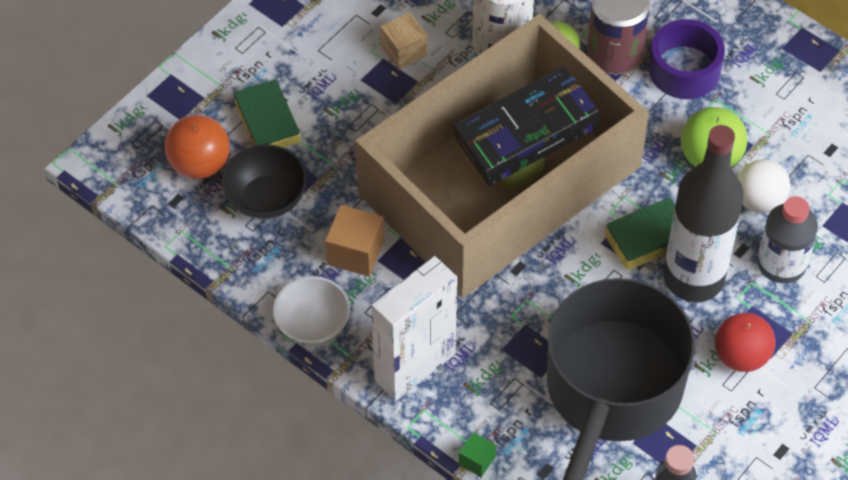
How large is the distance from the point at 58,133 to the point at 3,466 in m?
0.63

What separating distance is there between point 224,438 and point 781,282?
3.543 ft

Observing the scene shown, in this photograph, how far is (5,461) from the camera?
3389 mm

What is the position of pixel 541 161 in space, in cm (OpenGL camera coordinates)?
(14.6, 9.7, -271.0)

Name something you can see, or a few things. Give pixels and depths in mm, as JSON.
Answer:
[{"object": "bottle", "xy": [787, 241], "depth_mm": 2604}]

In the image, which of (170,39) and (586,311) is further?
(170,39)

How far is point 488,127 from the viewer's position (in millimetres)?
2664

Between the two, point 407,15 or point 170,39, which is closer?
point 407,15

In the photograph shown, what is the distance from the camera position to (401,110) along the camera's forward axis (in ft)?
8.77

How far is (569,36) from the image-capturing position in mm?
2817

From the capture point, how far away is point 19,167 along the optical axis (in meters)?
3.68

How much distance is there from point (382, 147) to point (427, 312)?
0.929 ft

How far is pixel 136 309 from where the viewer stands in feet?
11.60

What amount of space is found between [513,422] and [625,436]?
0.437 feet

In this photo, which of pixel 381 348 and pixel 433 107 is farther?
pixel 433 107

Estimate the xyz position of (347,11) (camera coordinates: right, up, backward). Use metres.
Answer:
(-0.102, 0.304, -2.906)

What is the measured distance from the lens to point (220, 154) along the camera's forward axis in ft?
8.93

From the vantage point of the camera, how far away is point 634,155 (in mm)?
2732
